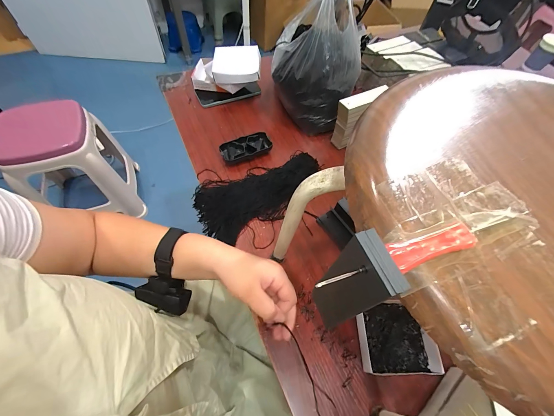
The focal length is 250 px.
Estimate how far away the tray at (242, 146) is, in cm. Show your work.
Edges: (221, 156), (270, 140)
Real size ≈ 11.1 cm
Size in pixels = √((270 - 221)² + (156 - 140)²) = 52 px
Distance = focal length · real size / size in pixels = 250 · 11.1 / 52 = 53.4 cm
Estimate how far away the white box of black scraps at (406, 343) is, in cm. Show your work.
Edges: (359, 347), (438, 347)
Real size ≈ 11.9 cm
Size in pixels = 438 - 359 = 79 px
Distance = focal length · real size / size in pixels = 250 · 11.9 / 79 = 37.7 cm
